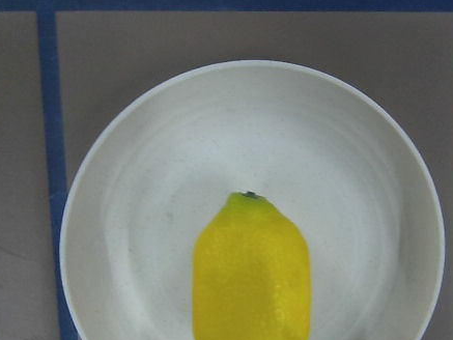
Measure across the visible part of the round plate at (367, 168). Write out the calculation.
True size ≈ 19.5 cm
Edge pixels: (82, 164), (423, 334)
Apparent size = √((423 - 82)² + (334 - 164)²) = 381 px
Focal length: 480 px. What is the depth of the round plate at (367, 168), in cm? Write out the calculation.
Depth = focal length × true size / apparent size = 480 × 19.5 / 381 = 24.6 cm
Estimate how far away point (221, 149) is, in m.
0.26
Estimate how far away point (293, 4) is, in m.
0.26
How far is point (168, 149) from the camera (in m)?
0.26
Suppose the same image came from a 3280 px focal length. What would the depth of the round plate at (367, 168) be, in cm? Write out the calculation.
Depth = focal length × true size / apparent size = 3280 × 19.5 / 381 = 167.9 cm
